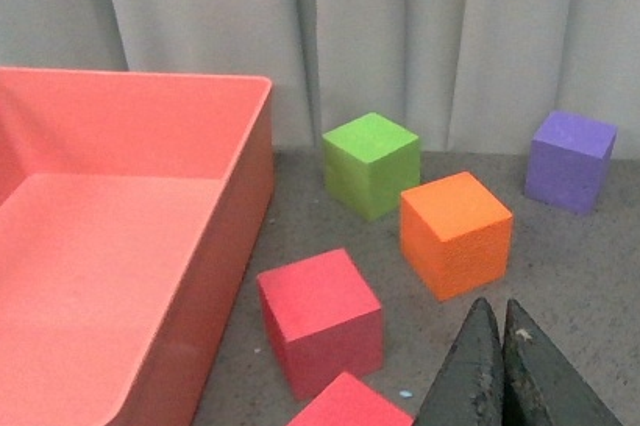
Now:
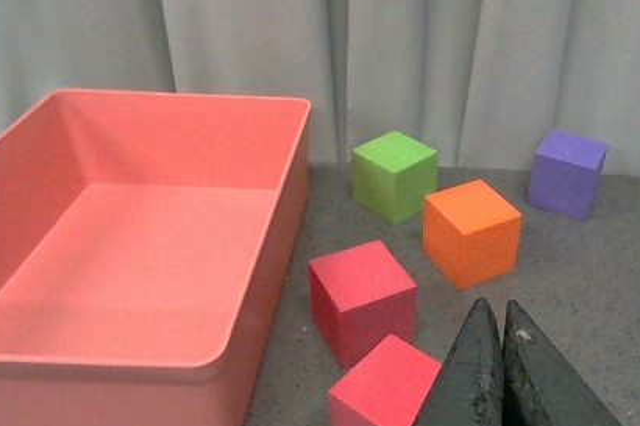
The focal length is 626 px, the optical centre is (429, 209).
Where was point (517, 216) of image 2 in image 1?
[507, 216]
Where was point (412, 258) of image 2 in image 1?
[388, 262]
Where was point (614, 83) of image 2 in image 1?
[626, 56]
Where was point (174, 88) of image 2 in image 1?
[124, 63]
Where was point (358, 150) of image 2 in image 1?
[328, 136]
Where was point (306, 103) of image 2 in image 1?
[266, 82]
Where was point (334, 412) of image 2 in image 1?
out of view
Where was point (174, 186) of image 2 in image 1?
[126, 176]
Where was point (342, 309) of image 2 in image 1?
[290, 339]
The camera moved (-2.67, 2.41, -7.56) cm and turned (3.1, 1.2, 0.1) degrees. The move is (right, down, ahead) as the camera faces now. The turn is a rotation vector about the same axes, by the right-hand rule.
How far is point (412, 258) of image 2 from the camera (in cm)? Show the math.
Same point in image 1: (388, 262)
Lens distortion: small
With the camera's turn undone = (388, 262) rotated by (-3.1, -1.2, -0.1) degrees = (375, 297)
Disparity in y = 297 - 258 = 39 px
Pixels from centre = 297 - 209 = 88 px
Depth = (focal length * move down - pixels from centre * move ahead) / disparity = (626 * 2.41 - 88 * (-7.56)) / 39 = (1508.66 - (-665.28)) / 39 = 2173.94 / 39 = 55.7 cm
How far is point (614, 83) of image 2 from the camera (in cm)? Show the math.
Same point in image 1: (626, 56)
Lens distortion: small
With the camera's turn undone = (626, 56) rotated by (-3.1, -1.2, -0.1) degrees = (609, 92)
Disparity in y = 92 - 83 = 9 px, too small to triangulate
Depth ~ 64.9 cm
